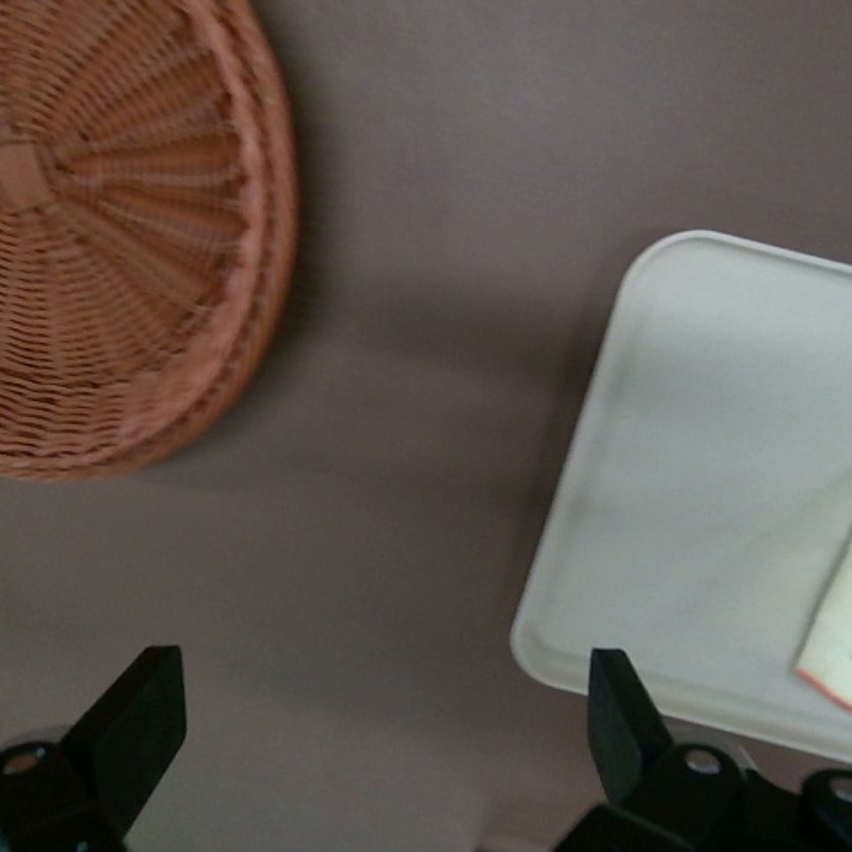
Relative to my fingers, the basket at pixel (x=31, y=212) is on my left.
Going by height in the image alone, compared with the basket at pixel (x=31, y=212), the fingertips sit lower.
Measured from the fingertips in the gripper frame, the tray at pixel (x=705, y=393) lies 14.5 centimeters right, 4.2 centimeters up and 19.1 centimeters forward.
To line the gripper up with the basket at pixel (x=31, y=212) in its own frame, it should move 19.1 centimeters left and 13.2 centimeters up.
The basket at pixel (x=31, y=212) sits 33.9 centimeters from the camera.
